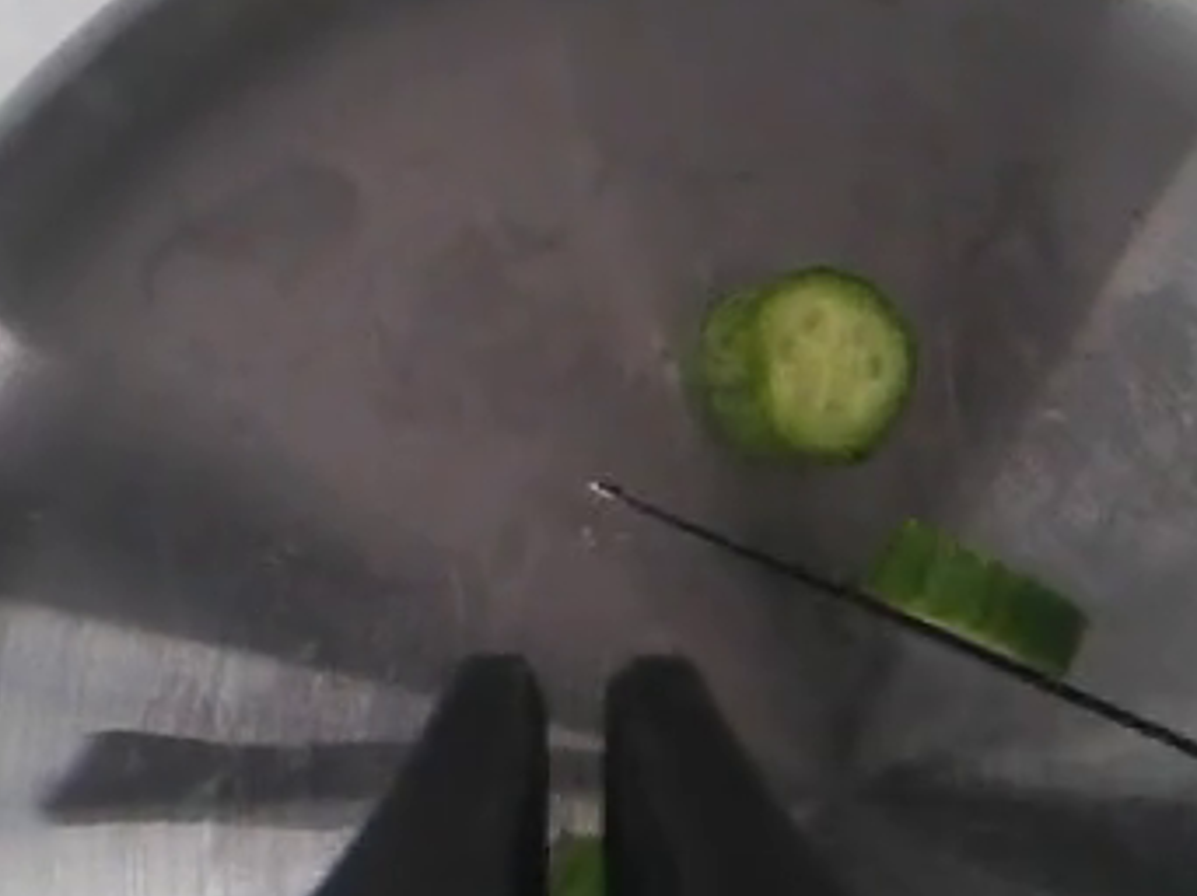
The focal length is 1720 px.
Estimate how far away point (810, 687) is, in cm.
22.2
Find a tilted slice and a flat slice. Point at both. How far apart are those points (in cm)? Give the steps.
Tilted slice: at (981, 586), depth ≈ 22.6 cm
Flat slice: at (806, 362), depth ≈ 21.4 cm
Offset in the image plane ≈ 3.8 cm
Depth offset = 22.6 - 21.4 = 1.2 cm
Distance = sqrt(offset in the image plane^2 + depth offset^2) = sqrt(3.8^2 + 1.2^2) = 4.0 cm
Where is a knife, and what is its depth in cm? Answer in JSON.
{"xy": [1132, 719], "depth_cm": 23.0}
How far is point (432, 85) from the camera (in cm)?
21.8
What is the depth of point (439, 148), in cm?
21.8
